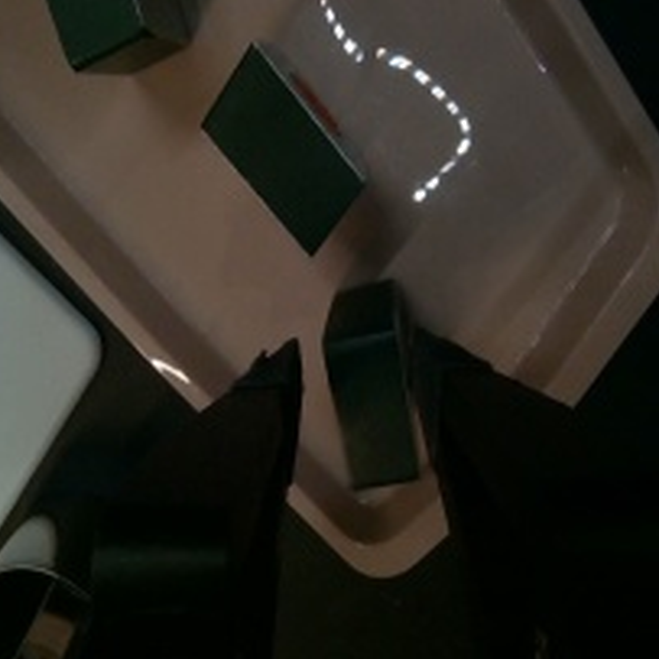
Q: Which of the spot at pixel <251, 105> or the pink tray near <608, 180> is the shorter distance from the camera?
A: The spot at pixel <251, 105>.
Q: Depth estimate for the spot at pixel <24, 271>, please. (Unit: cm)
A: 17.9 cm.
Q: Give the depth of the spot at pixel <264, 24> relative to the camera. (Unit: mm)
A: 155 mm.
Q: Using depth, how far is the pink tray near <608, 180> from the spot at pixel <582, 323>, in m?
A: 0.037 m.
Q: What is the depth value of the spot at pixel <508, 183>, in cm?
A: 16.8 cm.
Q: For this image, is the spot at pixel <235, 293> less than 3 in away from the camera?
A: Nope.
